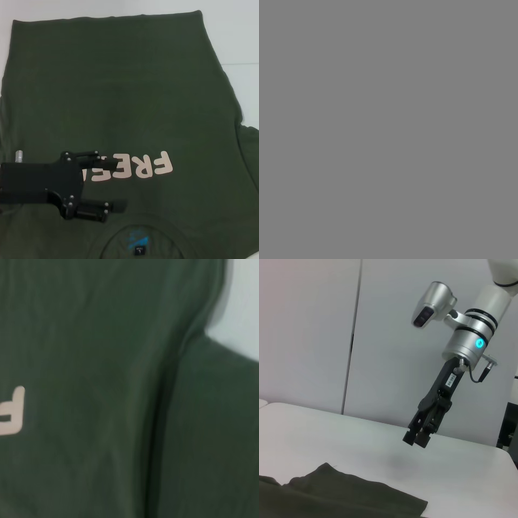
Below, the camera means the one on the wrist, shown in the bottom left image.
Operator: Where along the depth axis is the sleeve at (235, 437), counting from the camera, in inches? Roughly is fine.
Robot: From the lens, the sleeve at (235, 437) is about 11 in away.
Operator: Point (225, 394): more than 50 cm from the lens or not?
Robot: No
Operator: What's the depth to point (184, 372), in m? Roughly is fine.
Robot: The z-distance from the camera to point (184, 372) is 0.33 m.
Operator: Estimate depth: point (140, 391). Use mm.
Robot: In camera coordinates, point (140, 391) has a depth of 331 mm.
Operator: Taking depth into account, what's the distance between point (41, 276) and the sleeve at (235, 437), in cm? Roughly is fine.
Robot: The estimated distance from the sleeve at (235, 437) to point (41, 276) is 28 cm.
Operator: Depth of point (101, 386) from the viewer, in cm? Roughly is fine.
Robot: From where the picture was taken, point (101, 386) is about 35 cm away.
